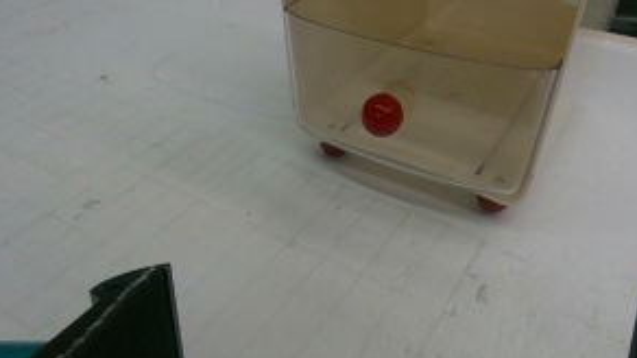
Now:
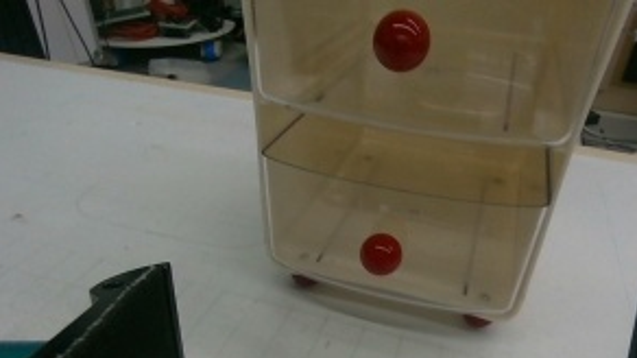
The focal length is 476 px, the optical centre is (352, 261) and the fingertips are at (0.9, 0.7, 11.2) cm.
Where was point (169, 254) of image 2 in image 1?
[218, 118]
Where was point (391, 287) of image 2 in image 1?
[399, 157]
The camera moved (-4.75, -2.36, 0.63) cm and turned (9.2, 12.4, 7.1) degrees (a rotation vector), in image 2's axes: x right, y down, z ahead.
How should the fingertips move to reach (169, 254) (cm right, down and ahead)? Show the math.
In image 1: (218, 118)
Lens distortion: small
Corrected for the turn = (218, 118) rotated by (-9.2, -12.4, -7.1) degrees = (91, 214)
Parallax in x = 91 - 169 = -78 px
Pixels from centre = 91 - 352 = -261 px
Depth = (focal length * move right - pixels from centre * move ahead) / parallax = (476 * (-4.75) - (-261) * 0.63) / (-78) = (-2261 - (-164.43)) / (-78) = -2096.57 / (-78) = 26.9 cm
Right of the camera = (x - centre x) * depth / focal length = (169 - 352) * 26.9 / 476 = -10.3 cm
Down from the camera = (y - centre y) * depth / focal length = (254 - 261) * 26.9 / 476 = -0.4 cm
From the fingertips = (right, down, depth) - fingertips = (-10.3, -0.4, 26.9) - (0.9, 0.7, 11.2) = (-11.2, -1.1, 15.7) cm
Between the fingers? no
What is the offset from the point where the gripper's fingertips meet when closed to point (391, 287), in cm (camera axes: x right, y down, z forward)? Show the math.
In image 1: (399, 157)
Lens distortion: small
Corrected for the turn = (399, 157) rotated by (-9.2, -12.4, -7.1) degrees = (287, 236)
Parallax in x = 287 - 391 = -104 px
Pixels from centre = 287 - 352 = -65 px
Depth = (focal length * move right - pixels from centre * move ahead) / parallax = (476 * (-4.75) - (-65) * 0.63) / (-104) = (-2261 - (-40.95)) / (-104) = -2220.05 / (-104) = 21.3 cm
Right of the camera = (x - centre x) * depth / focal length = (391 - 352) * 21.3 / 476 = 1.7 cm
Down from the camera = (y - centre y) * depth / focal length = (287 - 261) * 21.3 / 476 = 1.2 cm
From the fingertips = (right, down, depth) - fingertips = (1.7, 1.2, 21.3) - (0.9, 0.7, 11.2) = (0.8, 0.5, 10.1) cm
Between the fingers? no
